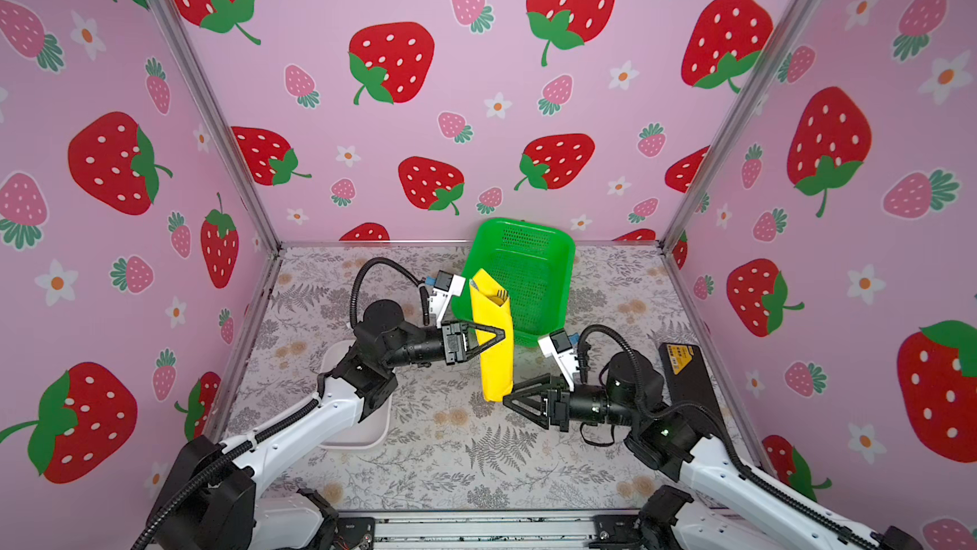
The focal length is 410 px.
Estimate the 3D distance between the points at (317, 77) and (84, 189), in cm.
49.6
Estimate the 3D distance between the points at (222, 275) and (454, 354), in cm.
70.0
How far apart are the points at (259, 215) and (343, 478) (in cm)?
74.6
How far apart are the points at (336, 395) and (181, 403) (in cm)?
50.4
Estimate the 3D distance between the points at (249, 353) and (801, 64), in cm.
134.5
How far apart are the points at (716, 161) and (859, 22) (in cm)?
36.7
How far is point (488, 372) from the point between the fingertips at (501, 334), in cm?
6.4
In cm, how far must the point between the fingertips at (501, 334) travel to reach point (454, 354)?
9.9
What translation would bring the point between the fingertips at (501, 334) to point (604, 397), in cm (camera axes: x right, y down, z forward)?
15.0, 9.0, -4.9
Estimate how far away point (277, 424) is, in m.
0.49
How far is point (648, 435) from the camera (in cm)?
57.3
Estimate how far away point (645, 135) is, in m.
1.02
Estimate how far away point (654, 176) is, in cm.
111.3
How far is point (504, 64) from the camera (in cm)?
89.6
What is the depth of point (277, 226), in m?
1.23
